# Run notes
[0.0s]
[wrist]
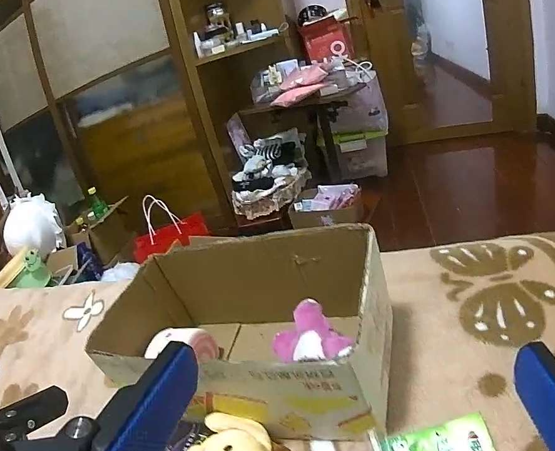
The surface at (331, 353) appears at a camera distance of 28.6 centimetres.
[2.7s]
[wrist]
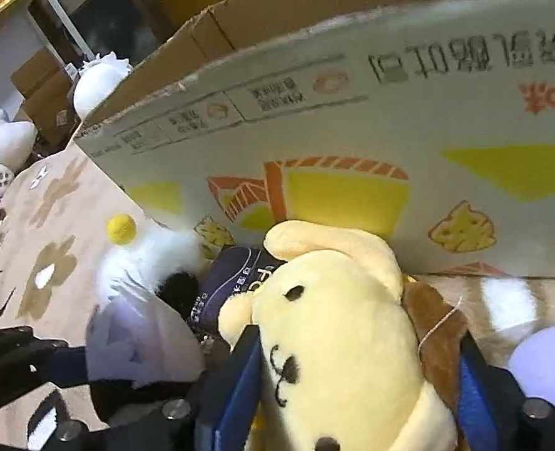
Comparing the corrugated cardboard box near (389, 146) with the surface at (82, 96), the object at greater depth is the surface at (82, 96).
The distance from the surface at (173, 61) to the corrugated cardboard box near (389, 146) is 18.9 centimetres.
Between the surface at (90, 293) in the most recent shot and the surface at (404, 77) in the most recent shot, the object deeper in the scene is the surface at (90, 293) in the most recent shot.
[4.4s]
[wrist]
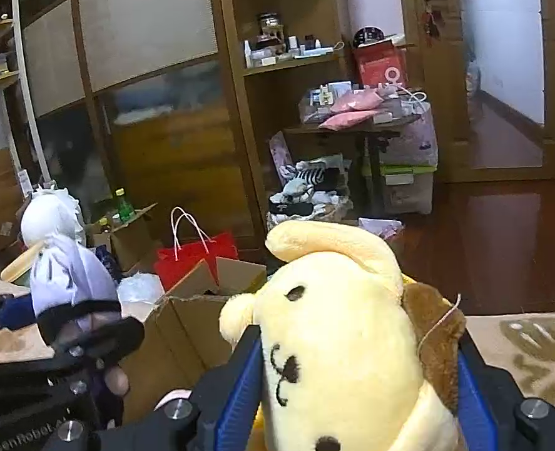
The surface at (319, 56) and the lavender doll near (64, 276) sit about 127.1 centimetres from each other.
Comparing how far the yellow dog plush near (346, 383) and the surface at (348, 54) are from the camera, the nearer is the yellow dog plush near (346, 383).
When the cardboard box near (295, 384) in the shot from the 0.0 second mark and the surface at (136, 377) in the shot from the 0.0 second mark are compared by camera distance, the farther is the surface at (136, 377) in the shot from the 0.0 second mark.
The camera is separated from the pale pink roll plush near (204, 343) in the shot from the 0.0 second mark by 36.8 centimetres.
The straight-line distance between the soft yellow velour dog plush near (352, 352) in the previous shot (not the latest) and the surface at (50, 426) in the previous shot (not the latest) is 24.6 centimetres.
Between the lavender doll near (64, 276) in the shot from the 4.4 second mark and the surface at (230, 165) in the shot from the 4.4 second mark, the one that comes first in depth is the lavender doll near (64, 276) in the shot from the 4.4 second mark.
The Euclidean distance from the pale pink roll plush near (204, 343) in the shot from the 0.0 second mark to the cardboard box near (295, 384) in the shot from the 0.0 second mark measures 15.9 centimetres.
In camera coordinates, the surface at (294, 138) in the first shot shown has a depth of 159.8 centimetres.
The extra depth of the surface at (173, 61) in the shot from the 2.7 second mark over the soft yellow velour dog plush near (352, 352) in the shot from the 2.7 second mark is 13.9 centimetres.
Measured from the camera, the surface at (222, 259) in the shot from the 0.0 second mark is 38.8 centimetres away.
